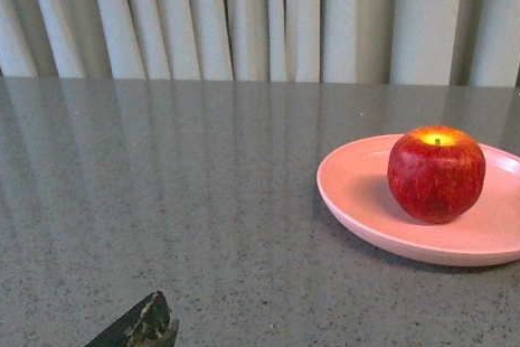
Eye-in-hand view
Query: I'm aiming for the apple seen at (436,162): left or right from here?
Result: Right.
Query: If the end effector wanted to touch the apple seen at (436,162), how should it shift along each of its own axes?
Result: 80 mm to the right, 60 mm down, 203 mm forward.
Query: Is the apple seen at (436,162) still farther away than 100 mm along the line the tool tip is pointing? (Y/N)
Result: Y.
